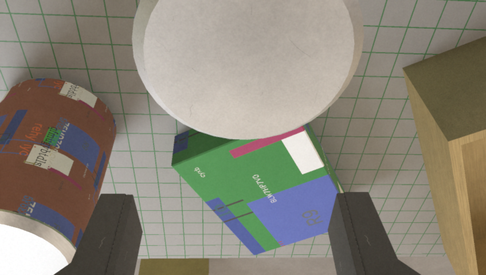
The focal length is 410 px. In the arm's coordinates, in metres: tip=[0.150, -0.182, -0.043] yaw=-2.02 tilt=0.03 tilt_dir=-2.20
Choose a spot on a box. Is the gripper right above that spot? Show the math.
Box: at (262, 184)
Spot straight below the gripper: (232, 135)
Offset right in the image ≈ 0.022 m
Offset up in the image ≈ -0.116 m
Image right, in the arm's axes = (cos(yaw), sin(yaw)) = (cos(-2.02), sin(-2.02)) = (-0.434, -0.901)
Image up, in the arm's axes = (-sin(yaw), cos(yaw)) = (0.901, -0.434)
Move = offset right × image right + offset up × image up = 0.022 × (-0.434, -0.901) + (-0.116) × (0.901, -0.434) = (-0.114, 0.031) m
Target = tip + move = (0.150, -0.182) + (-0.114, 0.031) = (0.036, -0.151) m
Distance to move = √((-0.114)² + 0.031²) = 0.118 m
Lined up (within 0.02 m)? 0.118 ≥ 0.02, so no
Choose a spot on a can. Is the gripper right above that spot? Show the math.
Can: at (49, 171)
Spot straight below the gripper: (232, 135)
Offset right in the image ≈ -0.092 m
Offset up in the image ≈ -0.051 m
Image right, in the arm's axes = (cos(yaw), sin(yaw)) = (cos(-2.02), sin(-2.02)) = (-0.434, -0.901)
Image up, in the arm's axes = (-sin(yaw), cos(yaw)) = (0.901, -0.434)
Move = offset right × image right + offset up × image up = -0.092 × (-0.434, -0.901) + (-0.051) × (0.901, -0.434) = (-0.006, 0.105) m
Target = tip + move = (0.150, -0.182) + (-0.006, 0.105) = (0.144, -0.077) m
Distance to move = √((-0.006)² + 0.105²) = 0.105 m
Lined up (within 0.02 m)? 0.105 ≥ 0.02, so no
